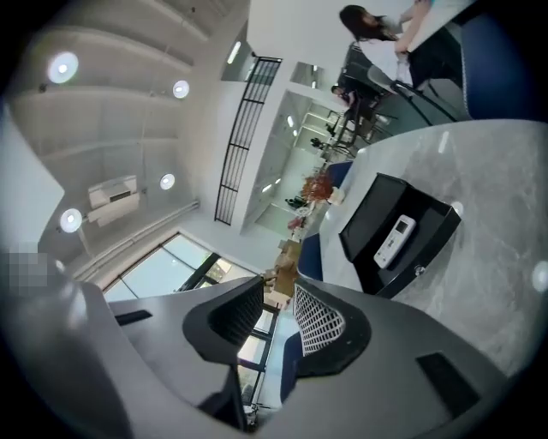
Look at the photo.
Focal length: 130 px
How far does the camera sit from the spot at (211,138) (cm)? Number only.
339.7
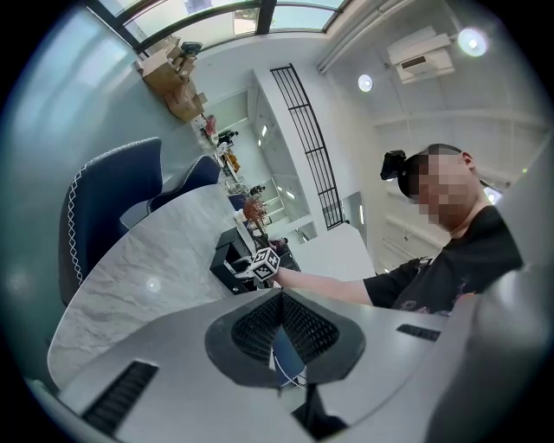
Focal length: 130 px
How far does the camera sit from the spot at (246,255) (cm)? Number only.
58.8
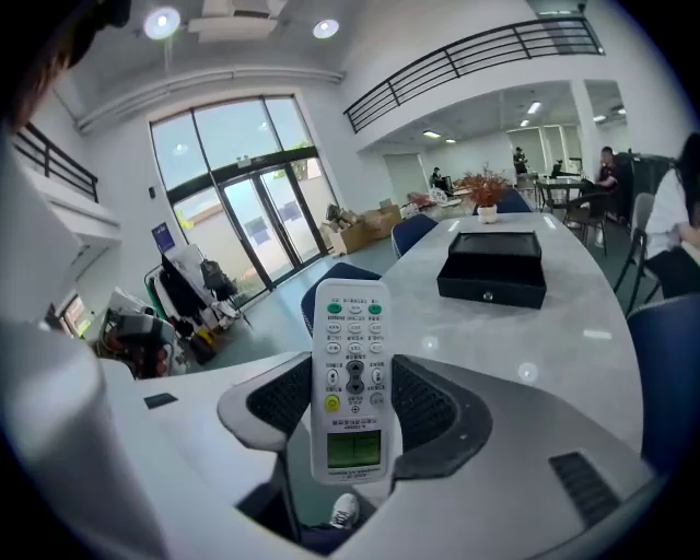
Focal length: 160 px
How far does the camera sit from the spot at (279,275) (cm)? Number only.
368.1
